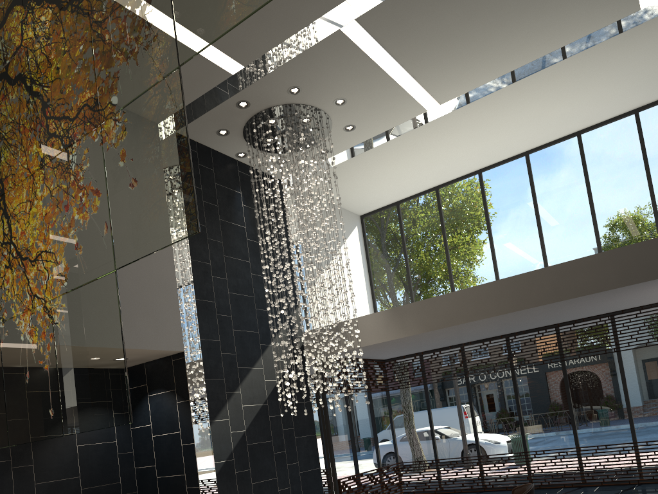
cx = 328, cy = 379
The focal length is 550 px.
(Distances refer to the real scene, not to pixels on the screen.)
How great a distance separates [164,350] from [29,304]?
4706 millimetres

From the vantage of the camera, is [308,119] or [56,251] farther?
[308,119]

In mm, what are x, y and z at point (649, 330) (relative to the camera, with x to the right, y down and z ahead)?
(5087, -793, 8799)

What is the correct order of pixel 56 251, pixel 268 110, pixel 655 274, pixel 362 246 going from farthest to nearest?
pixel 362 246
pixel 268 110
pixel 655 274
pixel 56 251

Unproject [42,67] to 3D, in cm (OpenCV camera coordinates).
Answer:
(-119, -131, 231)

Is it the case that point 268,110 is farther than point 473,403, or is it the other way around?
point 473,403

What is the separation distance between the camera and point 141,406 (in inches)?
306

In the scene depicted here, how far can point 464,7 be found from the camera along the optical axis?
6128mm

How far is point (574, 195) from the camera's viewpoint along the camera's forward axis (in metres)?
9.43

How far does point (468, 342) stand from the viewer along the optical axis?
34.2 feet

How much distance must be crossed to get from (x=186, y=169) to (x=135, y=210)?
0.28 meters

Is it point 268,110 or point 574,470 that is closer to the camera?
point 268,110

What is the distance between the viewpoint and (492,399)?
1025 centimetres

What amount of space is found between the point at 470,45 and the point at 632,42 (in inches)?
88.0

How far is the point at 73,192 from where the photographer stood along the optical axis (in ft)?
7.18

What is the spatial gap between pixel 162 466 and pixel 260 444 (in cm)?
142

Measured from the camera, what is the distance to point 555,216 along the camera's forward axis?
9.60 m

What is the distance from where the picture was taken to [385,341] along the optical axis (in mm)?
8870

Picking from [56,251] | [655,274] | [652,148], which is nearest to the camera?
[56,251]

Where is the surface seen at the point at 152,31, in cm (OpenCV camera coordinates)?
(-61, -120, 191)

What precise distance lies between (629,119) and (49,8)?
936cm

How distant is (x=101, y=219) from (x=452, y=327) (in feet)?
22.5

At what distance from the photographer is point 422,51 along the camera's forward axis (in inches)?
267
